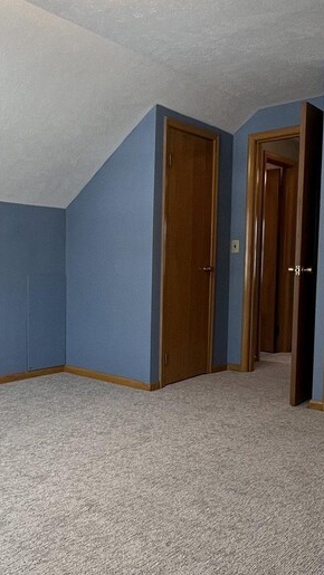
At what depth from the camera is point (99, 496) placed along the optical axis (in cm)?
229

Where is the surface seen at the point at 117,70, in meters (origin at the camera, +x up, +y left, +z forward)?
(1.47, 0.31, 3.67)

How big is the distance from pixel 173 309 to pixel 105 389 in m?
0.85

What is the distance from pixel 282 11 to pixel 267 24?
0.17m

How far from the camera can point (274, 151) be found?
6.05 meters

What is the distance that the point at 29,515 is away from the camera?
2082 millimetres

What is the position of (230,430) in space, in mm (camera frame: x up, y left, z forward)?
(-863, -401, 3269)

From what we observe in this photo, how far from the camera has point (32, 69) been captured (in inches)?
131

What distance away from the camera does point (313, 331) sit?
4004mm

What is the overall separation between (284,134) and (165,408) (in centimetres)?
263

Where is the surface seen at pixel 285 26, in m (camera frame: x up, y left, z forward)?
(1.50, -0.70, 3.20)

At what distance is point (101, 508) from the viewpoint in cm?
217

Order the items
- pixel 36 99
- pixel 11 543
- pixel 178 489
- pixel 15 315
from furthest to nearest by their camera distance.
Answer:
pixel 15 315 > pixel 36 99 > pixel 178 489 > pixel 11 543

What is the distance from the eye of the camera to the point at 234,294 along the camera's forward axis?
5.14 m

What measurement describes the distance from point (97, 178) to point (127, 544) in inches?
128

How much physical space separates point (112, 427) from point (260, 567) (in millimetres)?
1580

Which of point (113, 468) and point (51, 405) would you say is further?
point (51, 405)

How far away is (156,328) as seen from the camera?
4.25 meters

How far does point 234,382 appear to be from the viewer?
4600 mm

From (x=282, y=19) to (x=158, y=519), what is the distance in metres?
2.70

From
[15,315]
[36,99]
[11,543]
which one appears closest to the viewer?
[11,543]

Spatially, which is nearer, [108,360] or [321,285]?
[321,285]

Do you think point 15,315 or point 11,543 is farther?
point 15,315
